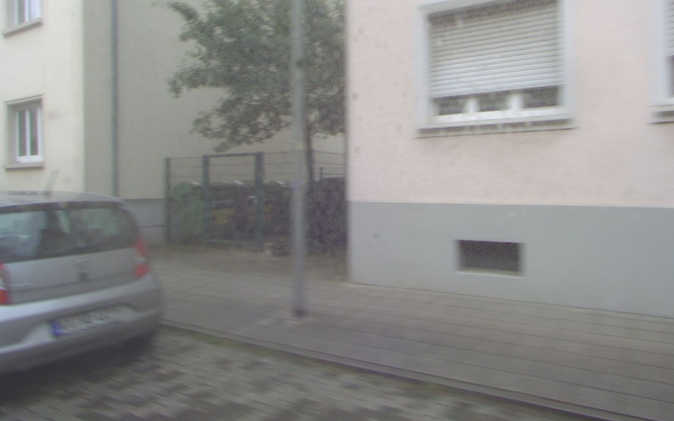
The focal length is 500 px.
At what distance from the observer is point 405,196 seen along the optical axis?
654 centimetres

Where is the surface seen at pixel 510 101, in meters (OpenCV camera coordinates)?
(2.10, -1.27, 5.90)

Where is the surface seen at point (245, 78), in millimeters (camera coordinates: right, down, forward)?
(-1752, -2437, 9544)

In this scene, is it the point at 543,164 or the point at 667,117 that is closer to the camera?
the point at 667,117

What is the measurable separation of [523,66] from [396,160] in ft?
6.33

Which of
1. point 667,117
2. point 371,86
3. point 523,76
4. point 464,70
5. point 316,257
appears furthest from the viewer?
point 316,257

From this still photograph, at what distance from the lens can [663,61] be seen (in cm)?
480

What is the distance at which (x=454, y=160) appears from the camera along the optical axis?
6.13 metres

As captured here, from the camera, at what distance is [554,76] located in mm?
5569

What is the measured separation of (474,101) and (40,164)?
977cm

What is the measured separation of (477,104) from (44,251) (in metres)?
4.84

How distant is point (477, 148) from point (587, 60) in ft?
4.94

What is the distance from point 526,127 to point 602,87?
863mm

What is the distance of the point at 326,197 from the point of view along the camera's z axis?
976 cm

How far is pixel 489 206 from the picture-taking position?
5.85 m

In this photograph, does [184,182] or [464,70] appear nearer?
[464,70]

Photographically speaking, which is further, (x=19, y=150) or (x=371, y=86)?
(x=19, y=150)

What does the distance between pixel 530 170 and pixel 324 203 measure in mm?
6180

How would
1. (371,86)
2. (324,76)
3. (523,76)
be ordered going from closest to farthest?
(523,76) → (371,86) → (324,76)

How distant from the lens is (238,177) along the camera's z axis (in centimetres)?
1391

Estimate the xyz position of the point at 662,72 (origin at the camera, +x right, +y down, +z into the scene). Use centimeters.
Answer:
(329, -134, 484)

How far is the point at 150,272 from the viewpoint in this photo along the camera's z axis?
179 inches

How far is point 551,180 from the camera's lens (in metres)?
5.50
